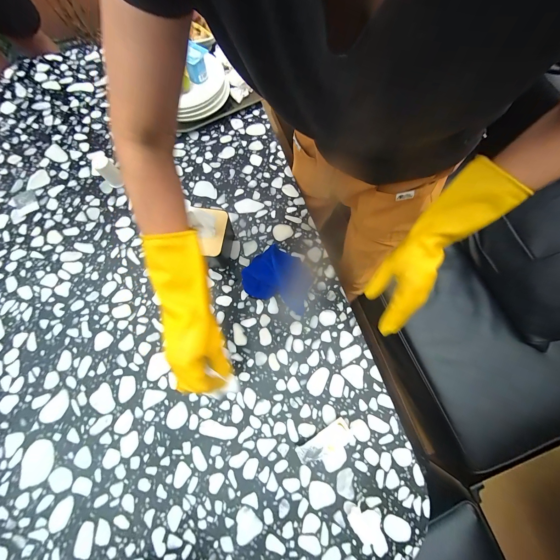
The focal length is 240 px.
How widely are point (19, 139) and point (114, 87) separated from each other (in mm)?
723

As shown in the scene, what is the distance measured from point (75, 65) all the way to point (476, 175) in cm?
112.2

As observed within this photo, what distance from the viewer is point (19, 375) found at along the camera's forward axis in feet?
1.62

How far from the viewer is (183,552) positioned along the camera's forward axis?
41.6 centimetres

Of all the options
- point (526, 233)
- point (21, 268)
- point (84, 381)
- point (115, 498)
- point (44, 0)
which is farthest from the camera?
point (44, 0)

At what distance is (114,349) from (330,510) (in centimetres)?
52.3

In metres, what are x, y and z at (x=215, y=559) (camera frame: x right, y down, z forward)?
(-0.110, 0.478, 0.413)

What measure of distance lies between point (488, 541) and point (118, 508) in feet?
2.82

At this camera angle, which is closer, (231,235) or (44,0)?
(231,235)

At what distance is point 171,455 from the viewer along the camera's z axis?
0.46 m

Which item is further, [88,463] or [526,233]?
[526,233]

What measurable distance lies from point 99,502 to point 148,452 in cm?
10.9

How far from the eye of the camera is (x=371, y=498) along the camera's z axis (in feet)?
1.44

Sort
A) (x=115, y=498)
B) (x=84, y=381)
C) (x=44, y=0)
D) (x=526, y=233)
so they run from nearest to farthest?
(x=115, y=498), (x=84, y=381), (x=526, y=233), (x=44, y=0)

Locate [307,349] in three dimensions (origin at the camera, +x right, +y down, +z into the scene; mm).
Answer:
(58, 149, 516)

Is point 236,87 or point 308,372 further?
point 236,87

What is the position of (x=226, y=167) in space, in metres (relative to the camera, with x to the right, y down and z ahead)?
(-0.144, -0.303, 0.649)

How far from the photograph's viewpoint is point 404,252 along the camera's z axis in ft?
1.21

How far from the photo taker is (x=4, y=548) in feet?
1.35

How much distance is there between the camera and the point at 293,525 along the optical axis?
0.43 metres

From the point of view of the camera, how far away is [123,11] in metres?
0.21

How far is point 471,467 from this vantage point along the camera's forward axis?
65.5 centimetres

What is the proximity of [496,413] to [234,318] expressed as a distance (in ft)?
2.63
